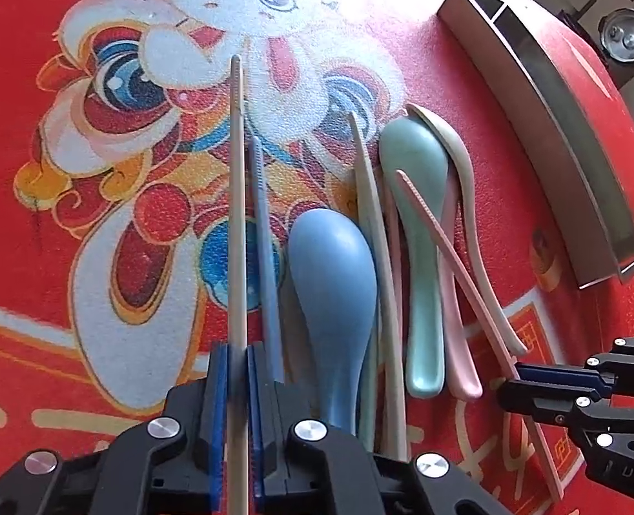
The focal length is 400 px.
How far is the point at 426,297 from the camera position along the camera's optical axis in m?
0.179

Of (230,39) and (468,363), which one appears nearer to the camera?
(468,363)

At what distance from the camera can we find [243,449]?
4.34 inches

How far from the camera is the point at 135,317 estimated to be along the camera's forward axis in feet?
0.442

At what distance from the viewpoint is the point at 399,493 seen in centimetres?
7.3

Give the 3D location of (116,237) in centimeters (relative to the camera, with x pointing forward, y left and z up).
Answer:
(14.1, 7.8, 0.8)

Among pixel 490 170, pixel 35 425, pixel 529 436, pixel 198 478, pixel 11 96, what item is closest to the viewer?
pixel 198 478

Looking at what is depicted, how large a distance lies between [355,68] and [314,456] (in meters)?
0.224

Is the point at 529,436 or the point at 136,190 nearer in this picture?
the point at 136,190

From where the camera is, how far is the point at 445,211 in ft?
0.627

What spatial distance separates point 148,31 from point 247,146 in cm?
9.4

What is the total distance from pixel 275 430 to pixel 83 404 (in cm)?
8.1

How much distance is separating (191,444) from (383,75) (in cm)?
23.8

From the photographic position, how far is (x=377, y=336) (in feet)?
0.538

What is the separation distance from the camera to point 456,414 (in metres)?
0.177

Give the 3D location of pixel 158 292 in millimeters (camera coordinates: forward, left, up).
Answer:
(141, 59, -13)

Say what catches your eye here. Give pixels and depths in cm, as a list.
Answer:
- pink spoon (460, 350): 17.6 cm
- green spoon (418, 233): 18.5 cm
- blue spoon (331, 285): 15.1 cm
- cream chopstick (237, 221): 14.3 cm

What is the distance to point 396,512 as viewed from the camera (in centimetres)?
7.0
